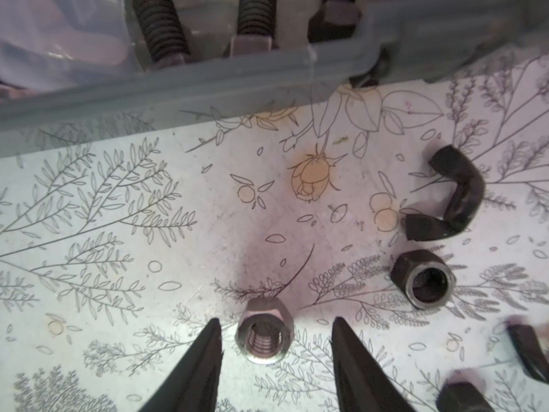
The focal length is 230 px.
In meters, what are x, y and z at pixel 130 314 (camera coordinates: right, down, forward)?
(-0.072, 0.050, 0.117)

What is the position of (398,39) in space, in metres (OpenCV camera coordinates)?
(0.028, -0.035, 0.050)

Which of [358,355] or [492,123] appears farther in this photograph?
[492,123]

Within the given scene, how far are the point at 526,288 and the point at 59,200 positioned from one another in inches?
8.67

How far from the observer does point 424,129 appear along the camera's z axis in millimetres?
97

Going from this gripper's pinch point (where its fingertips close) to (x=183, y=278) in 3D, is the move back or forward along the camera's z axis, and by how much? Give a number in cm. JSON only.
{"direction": "forward", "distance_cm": 1.7}

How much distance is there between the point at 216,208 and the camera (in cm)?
10.6

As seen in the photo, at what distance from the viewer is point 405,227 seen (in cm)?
9.9

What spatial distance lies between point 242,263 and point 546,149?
140 mm

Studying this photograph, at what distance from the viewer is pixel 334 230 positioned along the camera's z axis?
0.347ft

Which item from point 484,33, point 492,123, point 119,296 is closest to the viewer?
point 484,33

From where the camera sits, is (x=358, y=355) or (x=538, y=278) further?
(x=538, y=278)

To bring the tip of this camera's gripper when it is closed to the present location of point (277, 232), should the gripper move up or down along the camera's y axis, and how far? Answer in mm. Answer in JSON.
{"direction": "up", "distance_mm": 37}

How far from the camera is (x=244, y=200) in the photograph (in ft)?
0.346

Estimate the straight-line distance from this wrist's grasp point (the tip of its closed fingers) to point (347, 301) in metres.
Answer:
0.038

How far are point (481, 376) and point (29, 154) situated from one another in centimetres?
23.6

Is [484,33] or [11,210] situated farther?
[11,210]

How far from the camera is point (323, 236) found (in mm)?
106

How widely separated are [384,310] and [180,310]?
0.099 m

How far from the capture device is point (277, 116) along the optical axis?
9.9 centimetres

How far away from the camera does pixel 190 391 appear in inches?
2.55

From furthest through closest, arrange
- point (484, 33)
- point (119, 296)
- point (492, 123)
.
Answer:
point (119, 296), point (492, 123), point (484, 33)

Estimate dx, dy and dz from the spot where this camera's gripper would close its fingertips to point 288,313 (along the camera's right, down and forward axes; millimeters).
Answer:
(7, -1, 15)

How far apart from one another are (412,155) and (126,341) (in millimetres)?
160

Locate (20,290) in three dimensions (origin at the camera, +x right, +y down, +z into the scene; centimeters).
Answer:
(-12.6, 4.0, 11.8)

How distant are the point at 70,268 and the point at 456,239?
18.3 cm

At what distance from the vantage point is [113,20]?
81 mm
